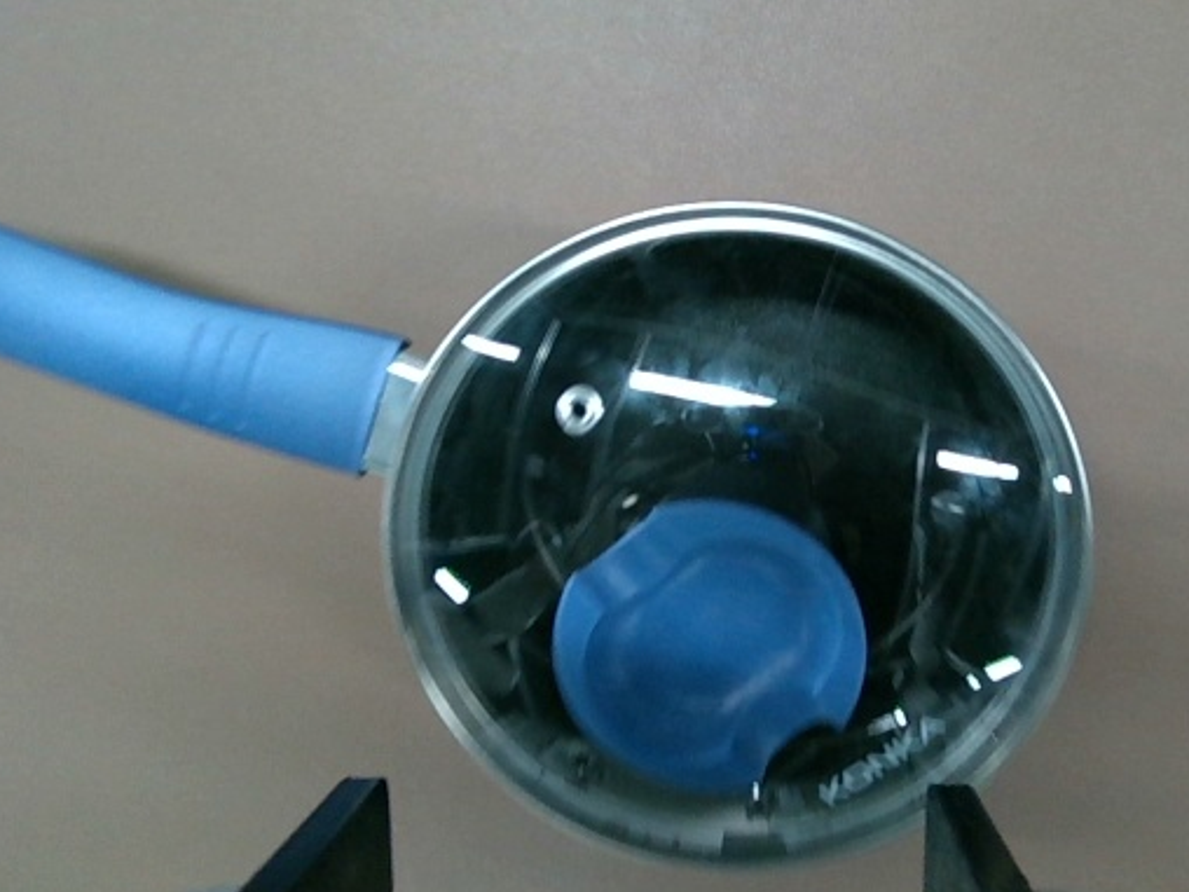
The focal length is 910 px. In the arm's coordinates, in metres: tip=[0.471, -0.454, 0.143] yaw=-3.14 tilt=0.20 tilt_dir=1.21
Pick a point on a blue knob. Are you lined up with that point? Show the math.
Blue knob: pixel (708, 635)
Spot straight below the gripper: (673, 746)
Error right in the picture ≈ 0.007 m
Error up in the picture ≈ 0.022 m
Picture right, in the arm's axes = (cos(yaw), sin(yaw)) = (cos(-3.14), sin(-3.14)) = (-1.000, -0.002)
Picture up, in the arm's axes = (-sin(yaw), cos(yaw)) = (0.002, -1.000)
Move = error right × picture right + error up × picture up = 0.007 × (-1.000, -0.002) + 0.022 × (0.002, -1.000) = (-0.007, -0.022) m
Goal = tip + move = (0.471, -0.454) + (-0.007, -0.022) = (0.464, -0.476) m
Distance to move = √((-0.007)² + (-0.022)²) = 0.023 m
Lined up (within 0.02 m)? 0.023 ≥ 0.02, so no
